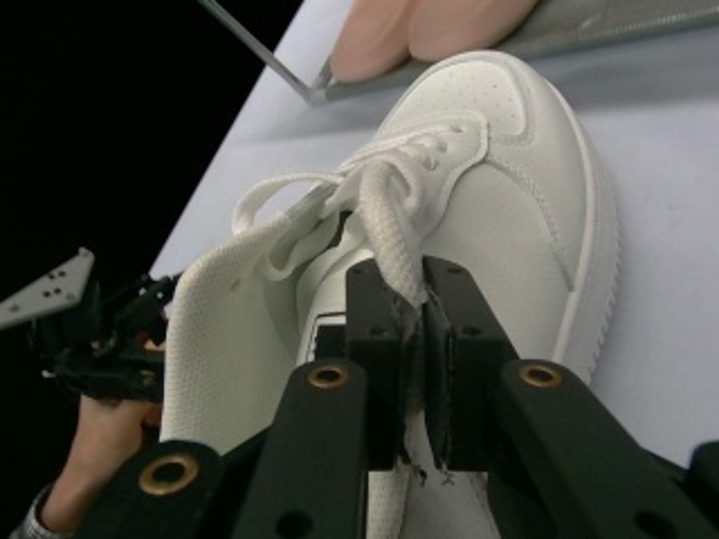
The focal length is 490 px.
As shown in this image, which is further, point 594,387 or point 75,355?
point 75,355

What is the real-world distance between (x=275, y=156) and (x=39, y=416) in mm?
1053

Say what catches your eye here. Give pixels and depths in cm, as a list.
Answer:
- sneaker (515, 189): 17.1 cm

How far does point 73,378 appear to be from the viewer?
13.25 inches

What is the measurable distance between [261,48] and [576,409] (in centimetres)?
44.0

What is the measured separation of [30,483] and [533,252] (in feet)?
4.620

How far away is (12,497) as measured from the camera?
1.144 m

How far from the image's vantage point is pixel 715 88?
0.667ft

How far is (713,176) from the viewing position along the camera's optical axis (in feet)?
0.618

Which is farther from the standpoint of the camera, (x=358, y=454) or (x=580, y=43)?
(x=580, y=43)

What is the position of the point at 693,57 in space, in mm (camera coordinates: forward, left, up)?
(216, -150, 95)

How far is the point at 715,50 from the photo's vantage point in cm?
21.1

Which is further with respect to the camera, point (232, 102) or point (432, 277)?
point (232, 102)

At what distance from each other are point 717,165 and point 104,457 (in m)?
0.405

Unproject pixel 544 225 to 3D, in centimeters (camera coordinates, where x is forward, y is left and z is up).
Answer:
(16.7, -6.4, 1.5)

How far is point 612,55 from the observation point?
0.249 metres

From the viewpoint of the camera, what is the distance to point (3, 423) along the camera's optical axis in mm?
1104

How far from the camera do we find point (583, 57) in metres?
0.262
